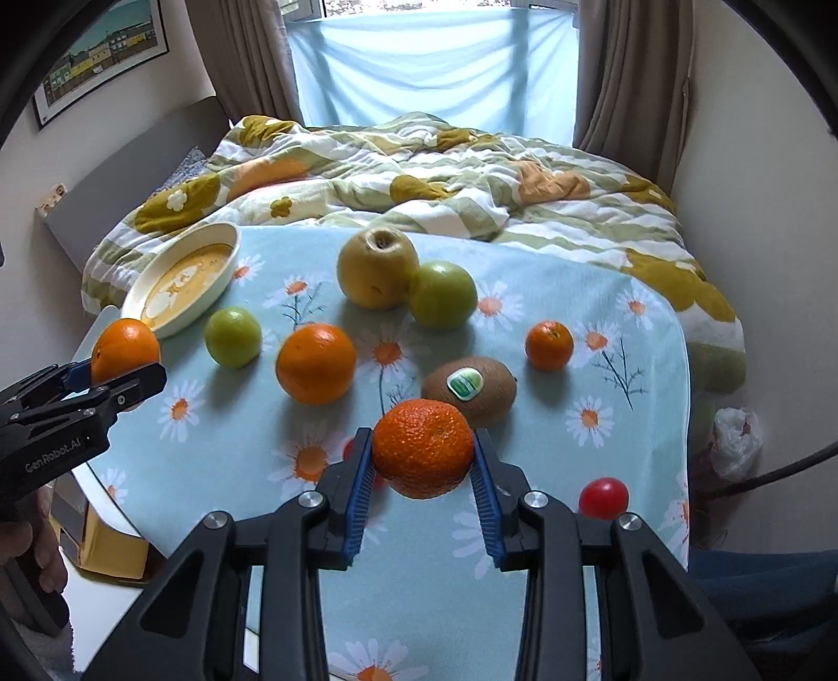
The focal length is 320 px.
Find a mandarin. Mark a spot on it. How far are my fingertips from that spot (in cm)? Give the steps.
Where the fingertips would meet: pixel (422, 446), depth ≈ 12.9 cm
Mandarin: pixel (423, 440), depth ≈ 10.1 cm
Ahead = object depth − fingertip depth = 10.1 − 12.9 = -2.8 cm
Right of the fingertips ≈ 0.0 cm
Down from the fingertips ≈ -1.0 cm
Total distance = √(ahead² + right² + down²) = √((-2.8)² + 0.0² + (-1.0)²) = 3.0 cm
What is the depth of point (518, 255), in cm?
31.0
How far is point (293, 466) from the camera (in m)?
0.206
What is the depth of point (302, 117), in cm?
117.6
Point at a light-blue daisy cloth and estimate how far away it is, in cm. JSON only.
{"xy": [423, 606], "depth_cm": 15.0}
